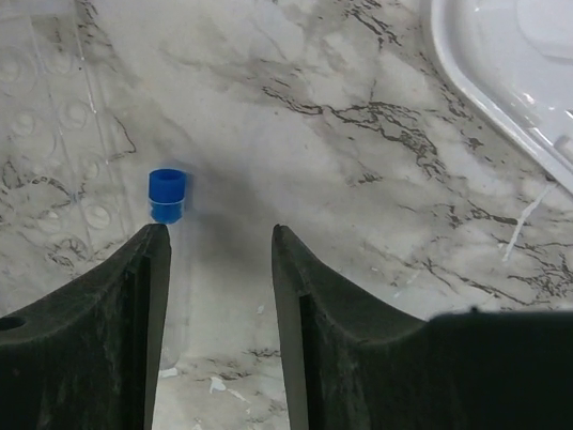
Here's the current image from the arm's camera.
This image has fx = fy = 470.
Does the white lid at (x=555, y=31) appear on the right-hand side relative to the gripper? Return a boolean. True
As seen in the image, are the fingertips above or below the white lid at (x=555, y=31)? Below
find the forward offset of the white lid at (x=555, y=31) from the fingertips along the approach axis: 0.031 meters
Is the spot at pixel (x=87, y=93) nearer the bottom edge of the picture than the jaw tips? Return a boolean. False
